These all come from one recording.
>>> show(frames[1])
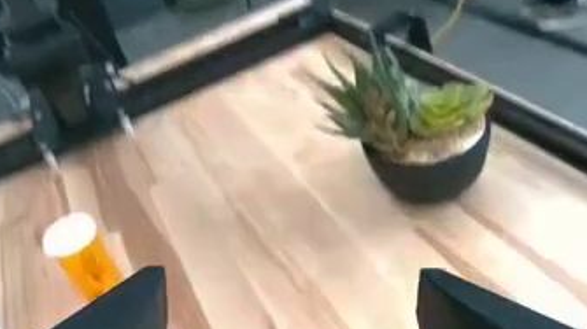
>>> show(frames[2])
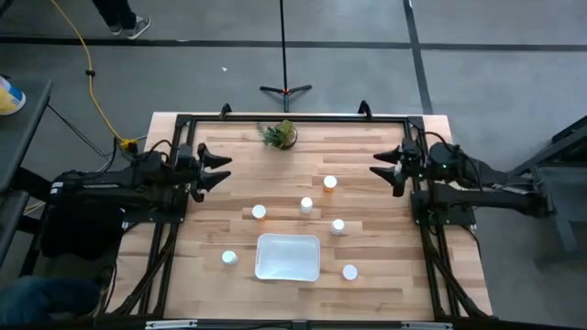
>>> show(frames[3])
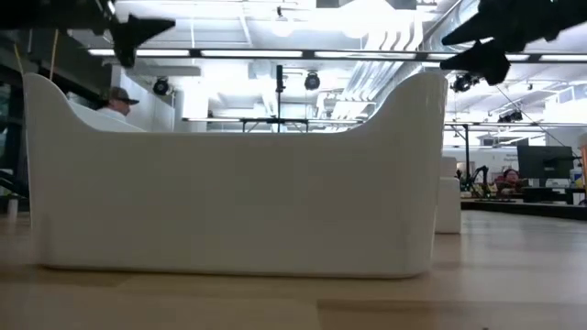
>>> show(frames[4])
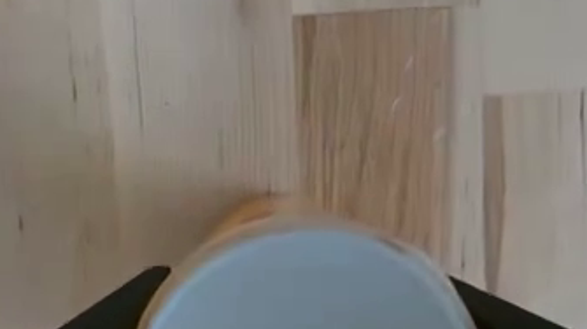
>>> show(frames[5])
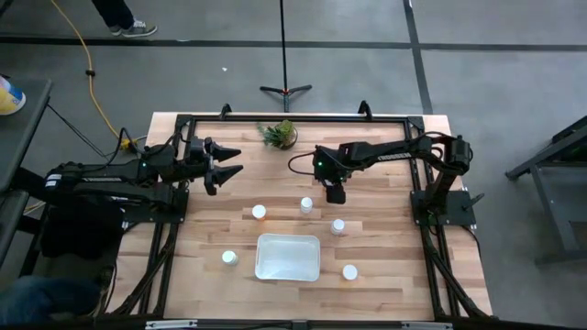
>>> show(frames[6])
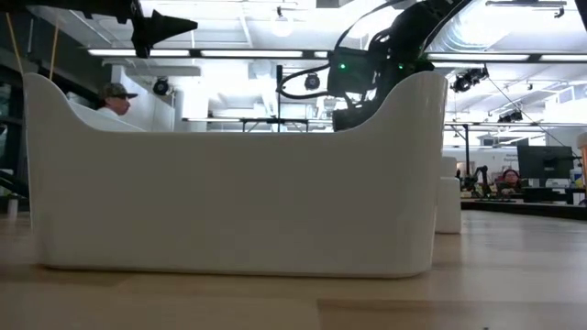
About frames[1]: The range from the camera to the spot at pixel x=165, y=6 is 3247 mm.
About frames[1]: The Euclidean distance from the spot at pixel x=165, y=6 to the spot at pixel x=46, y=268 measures 2935 mm.
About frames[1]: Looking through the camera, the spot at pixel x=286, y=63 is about 769 mm away.
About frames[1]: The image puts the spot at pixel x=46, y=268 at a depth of 536 mm.
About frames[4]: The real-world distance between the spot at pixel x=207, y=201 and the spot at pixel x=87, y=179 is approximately 29 mm.
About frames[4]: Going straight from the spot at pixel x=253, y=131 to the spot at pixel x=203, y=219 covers 24 mm.
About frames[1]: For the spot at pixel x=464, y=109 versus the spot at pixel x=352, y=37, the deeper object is the spot at pixel x=352, y=37.
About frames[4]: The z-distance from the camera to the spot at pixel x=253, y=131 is 133 mm.
